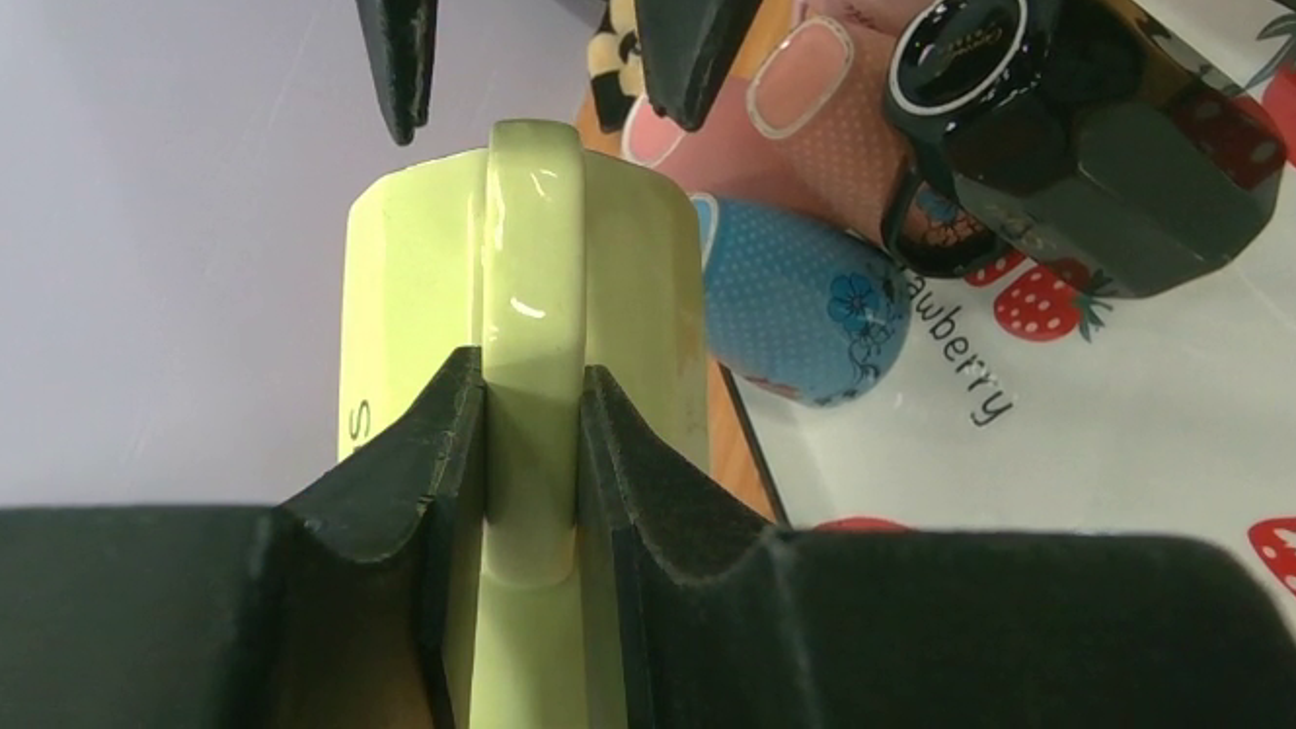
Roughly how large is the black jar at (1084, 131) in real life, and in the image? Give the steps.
Physical span ≈ 12.9 cm
Opposite edges: (918, 15), (1247, 245)
Span in pixels = √((1247 − 918)² + (245 − 15)²) = 401 px
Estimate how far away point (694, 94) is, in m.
0.14
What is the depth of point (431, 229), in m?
0.17
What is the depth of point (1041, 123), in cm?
23.9
